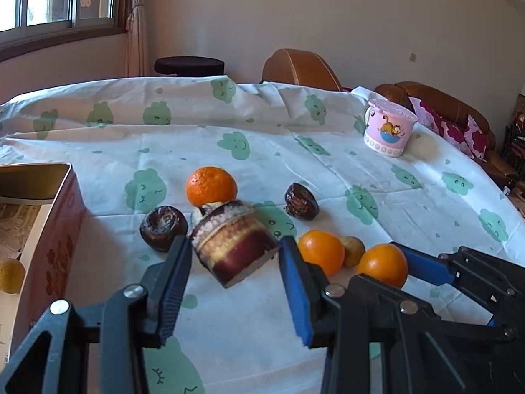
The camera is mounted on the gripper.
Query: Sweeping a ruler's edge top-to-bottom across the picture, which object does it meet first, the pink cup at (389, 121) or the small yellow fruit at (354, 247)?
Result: the pink cup
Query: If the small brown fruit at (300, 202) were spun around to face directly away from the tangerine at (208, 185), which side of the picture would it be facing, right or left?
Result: right
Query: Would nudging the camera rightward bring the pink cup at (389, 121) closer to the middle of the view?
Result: yes
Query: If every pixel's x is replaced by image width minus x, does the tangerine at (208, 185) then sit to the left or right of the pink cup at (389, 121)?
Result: right
